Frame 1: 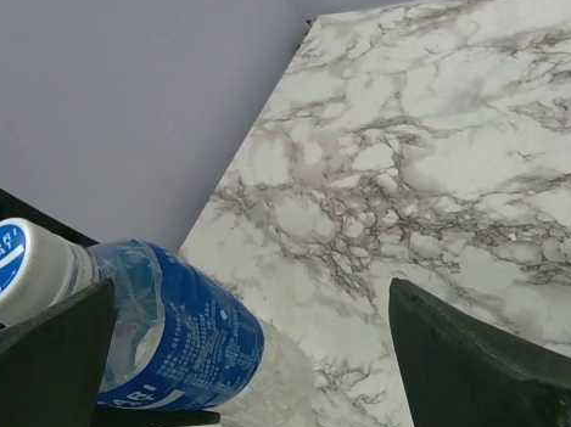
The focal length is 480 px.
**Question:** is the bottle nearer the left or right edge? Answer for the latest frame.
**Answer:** left

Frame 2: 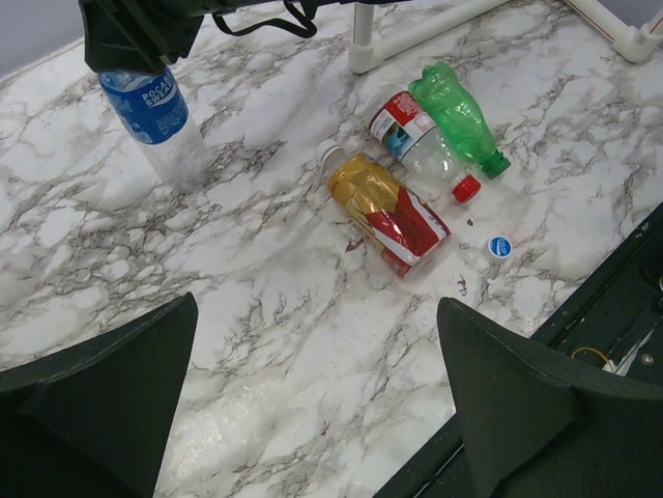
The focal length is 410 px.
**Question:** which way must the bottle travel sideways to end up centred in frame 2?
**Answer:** left

